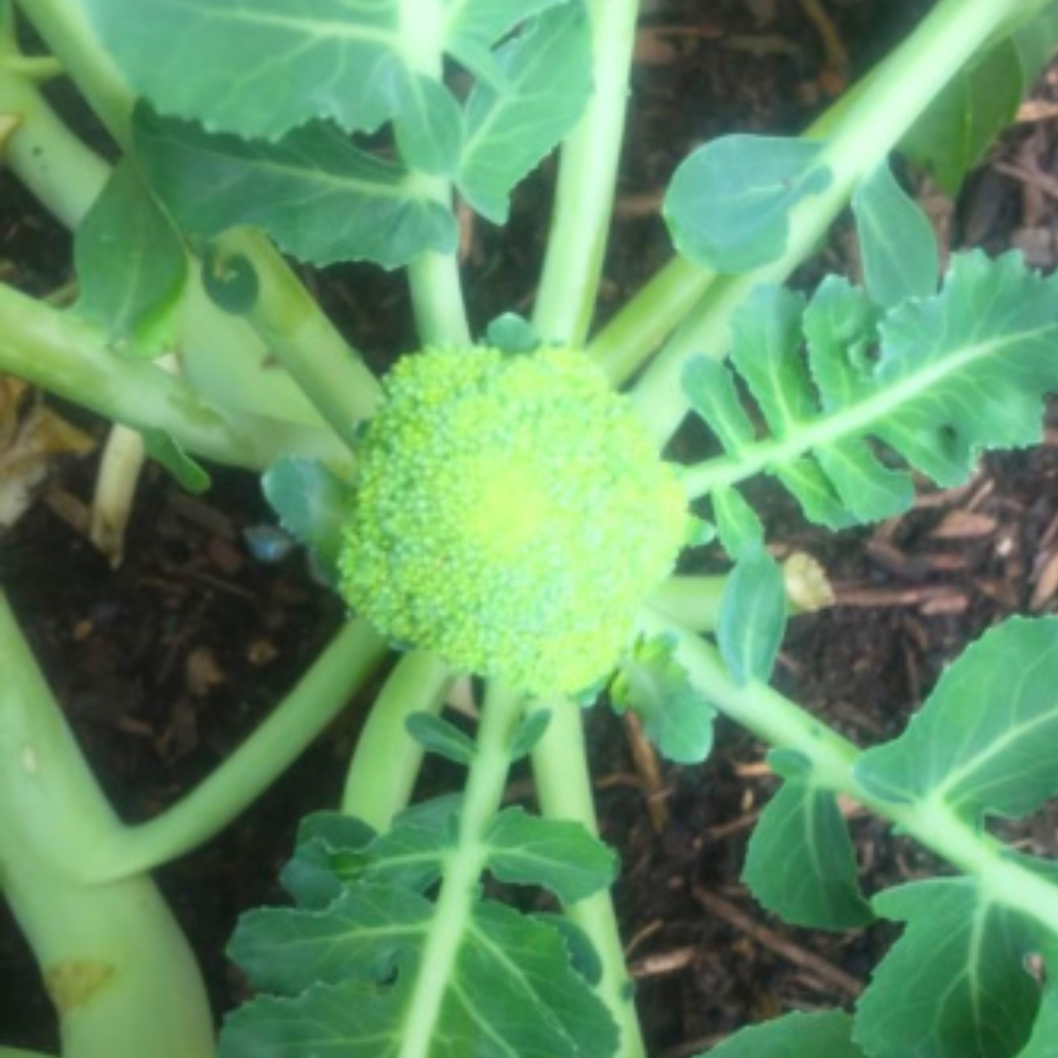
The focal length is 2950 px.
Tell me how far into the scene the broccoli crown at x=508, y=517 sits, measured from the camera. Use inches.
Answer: 22.0 inches
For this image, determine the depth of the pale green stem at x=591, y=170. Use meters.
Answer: 0.619 meters
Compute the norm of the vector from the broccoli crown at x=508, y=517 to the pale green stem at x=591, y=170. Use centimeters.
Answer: 10.0 centimeters
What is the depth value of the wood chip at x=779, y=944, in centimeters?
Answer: 71.2 centimeters
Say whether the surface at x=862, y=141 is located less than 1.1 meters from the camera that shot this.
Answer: Yes
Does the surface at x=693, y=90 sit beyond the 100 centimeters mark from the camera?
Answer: No
